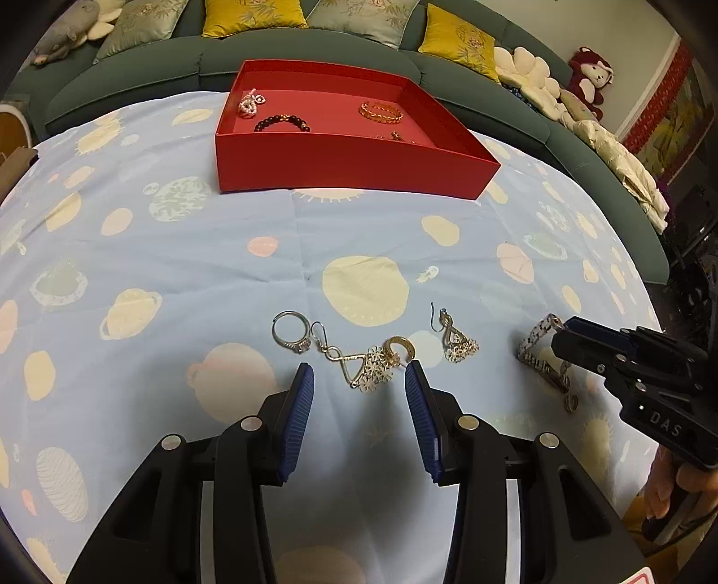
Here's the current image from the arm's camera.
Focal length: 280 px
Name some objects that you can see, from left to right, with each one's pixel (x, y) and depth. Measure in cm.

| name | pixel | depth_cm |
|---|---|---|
| red box | [287, 124] | 24.4 |
| silver ring | [299, 347] | 14.0 |
| black beaded bracelet | [300, 123] | 24.2 |
| gold ring | [393, 358] | 15.0 |
| gold bracelet | [397, 116] | 31.5 |
| dangling flower earring | [457, 346] | 16.4 |

